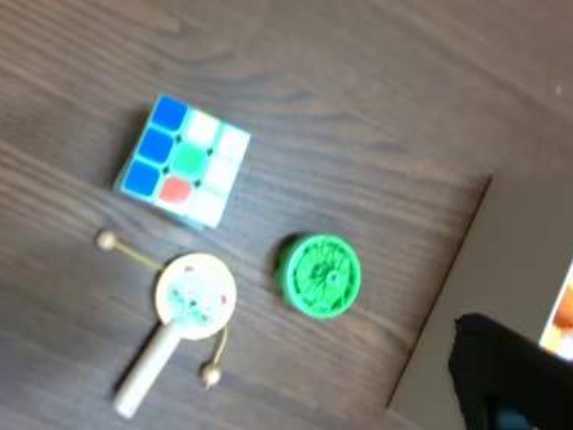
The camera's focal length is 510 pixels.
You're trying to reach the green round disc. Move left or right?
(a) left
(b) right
b
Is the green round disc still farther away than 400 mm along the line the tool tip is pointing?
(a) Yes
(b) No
b
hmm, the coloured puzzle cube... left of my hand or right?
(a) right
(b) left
b
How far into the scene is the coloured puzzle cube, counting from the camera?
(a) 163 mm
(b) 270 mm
b
